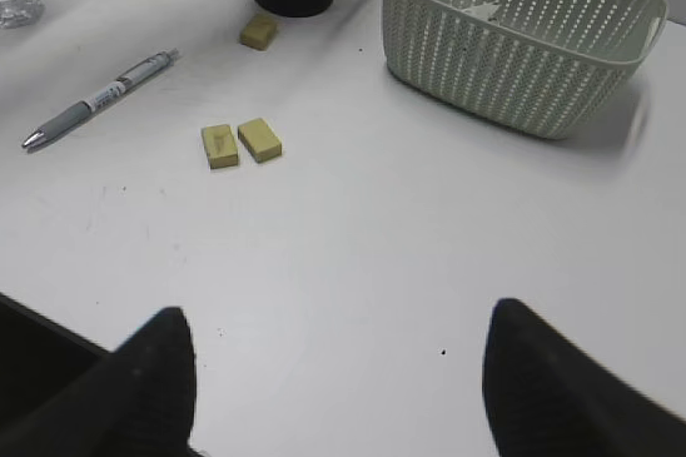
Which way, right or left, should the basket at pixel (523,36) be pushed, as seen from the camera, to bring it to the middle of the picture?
Left.

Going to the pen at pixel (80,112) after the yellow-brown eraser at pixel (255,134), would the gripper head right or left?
Left.

